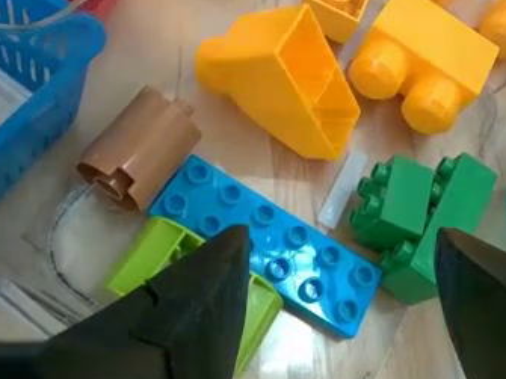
Question: Once the image is turned upside down by a half-turn rotation, is the green brick located at (464,184) on the right or left of the blue brick located at (325,280)?
Answer: Left.

Question: If things can only be pushed leftward in the camera's view, which of the green brick located at (464,184) or the tan cylinder located at (138,153) should be pushed to widen the gap between them?
Answer: The tan cylinder.

Question: In an unmirrored copy of the camera image, which side of the tan cylinder located at (138,153) would the blue brick located at (325,280) appear on: right or left?
Answer: Right.

